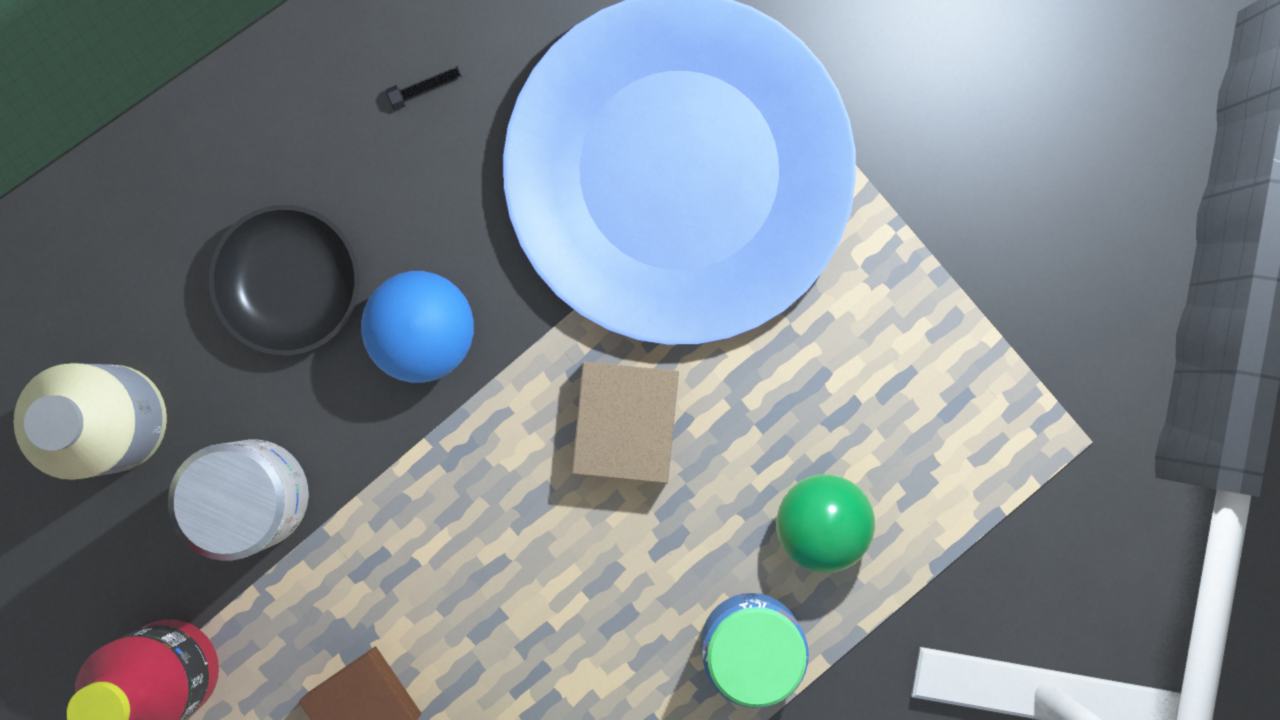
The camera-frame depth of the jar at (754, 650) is 1.6 m.
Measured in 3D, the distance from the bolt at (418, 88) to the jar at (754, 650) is 0.4 m.
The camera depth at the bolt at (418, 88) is 1.7 m.
